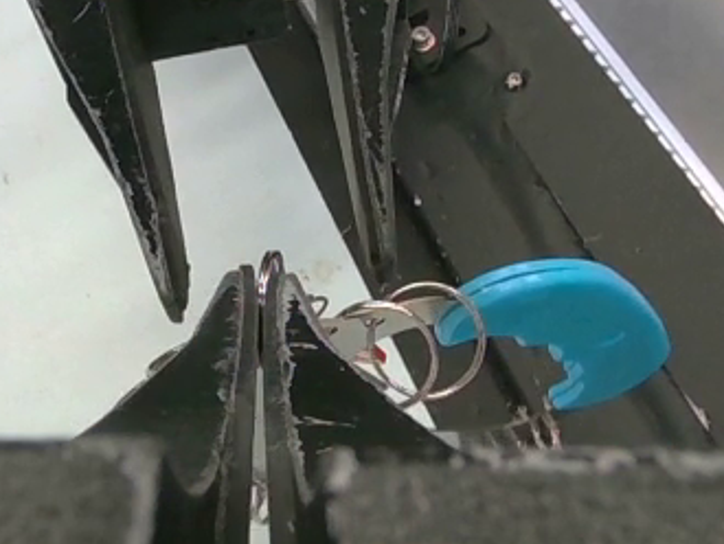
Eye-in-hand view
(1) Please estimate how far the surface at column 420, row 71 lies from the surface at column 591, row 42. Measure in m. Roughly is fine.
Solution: 0.09m
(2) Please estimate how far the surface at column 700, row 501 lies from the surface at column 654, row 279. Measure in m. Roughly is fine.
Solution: 0.38m
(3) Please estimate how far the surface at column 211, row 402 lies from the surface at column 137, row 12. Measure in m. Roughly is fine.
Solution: 0.14m
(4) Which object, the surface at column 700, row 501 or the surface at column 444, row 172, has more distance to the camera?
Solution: the surface at column 444, row 172
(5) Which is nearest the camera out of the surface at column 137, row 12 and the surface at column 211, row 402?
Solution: the surface at column 211, row 402
